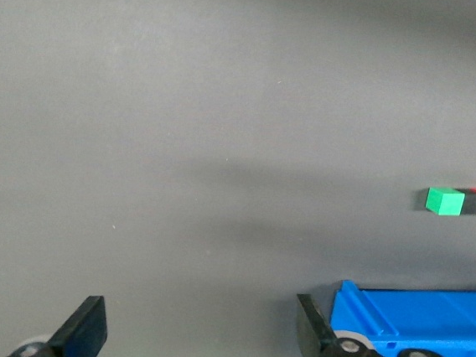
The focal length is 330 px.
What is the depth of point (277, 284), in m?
0.574
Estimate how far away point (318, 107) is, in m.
0.479
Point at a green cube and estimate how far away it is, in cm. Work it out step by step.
Location: (443, 200)
Edge pixels: (445, 188), (445, 214)
Apparent size = 214 - 188 = 26 px
True size ≈ 4.3 cm
Depth = focal length · true size / apparent size = 330 · 4.3 / 26 = 54.6 cm
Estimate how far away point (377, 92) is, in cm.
47.6
